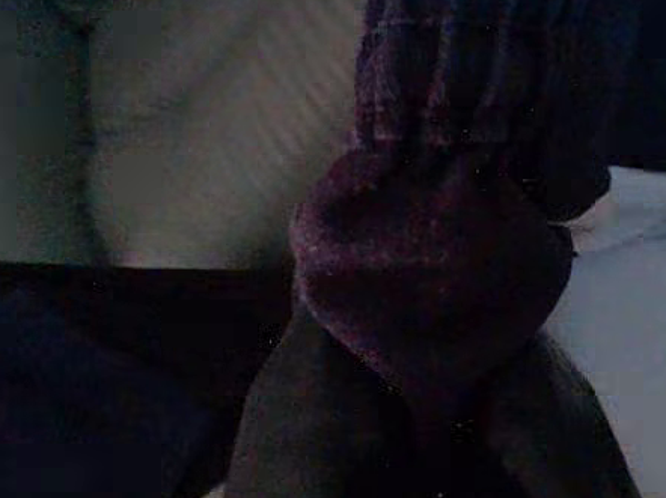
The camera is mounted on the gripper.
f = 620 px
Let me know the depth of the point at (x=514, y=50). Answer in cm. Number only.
6.5

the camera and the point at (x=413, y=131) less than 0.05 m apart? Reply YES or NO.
NO

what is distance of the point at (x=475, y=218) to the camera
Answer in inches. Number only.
2.4

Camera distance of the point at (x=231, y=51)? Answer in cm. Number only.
61.1

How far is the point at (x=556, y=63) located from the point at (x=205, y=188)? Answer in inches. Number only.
21.0

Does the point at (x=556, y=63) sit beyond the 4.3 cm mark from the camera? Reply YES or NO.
YES

